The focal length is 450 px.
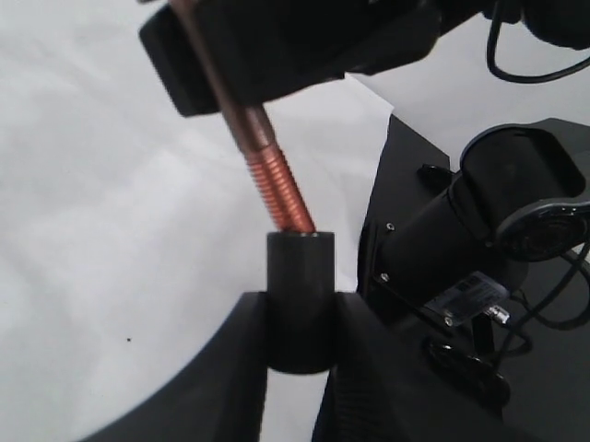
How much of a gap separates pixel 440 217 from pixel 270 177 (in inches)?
10.58

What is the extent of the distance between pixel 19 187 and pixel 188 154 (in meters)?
0.126

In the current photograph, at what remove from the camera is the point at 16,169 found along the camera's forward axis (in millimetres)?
275

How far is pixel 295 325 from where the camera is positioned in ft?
0.350

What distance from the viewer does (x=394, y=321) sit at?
36.1 centimetres

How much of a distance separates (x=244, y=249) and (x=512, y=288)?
21.3 cm

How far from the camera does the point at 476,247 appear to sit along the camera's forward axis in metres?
0.337

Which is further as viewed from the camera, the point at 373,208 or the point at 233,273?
the point at 373,208

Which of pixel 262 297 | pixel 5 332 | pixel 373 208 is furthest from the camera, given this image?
pixel 373 208

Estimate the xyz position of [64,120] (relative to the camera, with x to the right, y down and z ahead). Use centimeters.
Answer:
(-16.1, -5.7, 32.0)

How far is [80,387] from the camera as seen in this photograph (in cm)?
22.0

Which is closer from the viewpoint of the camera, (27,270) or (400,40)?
(400,40)

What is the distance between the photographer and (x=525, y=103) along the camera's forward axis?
0.590 metres

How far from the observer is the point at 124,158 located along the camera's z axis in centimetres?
32.7

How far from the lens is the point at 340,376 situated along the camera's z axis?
10.4 cm

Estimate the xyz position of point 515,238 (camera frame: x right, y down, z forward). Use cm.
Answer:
(14.4, 2.4, 30.1)

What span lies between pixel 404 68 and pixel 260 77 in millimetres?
560
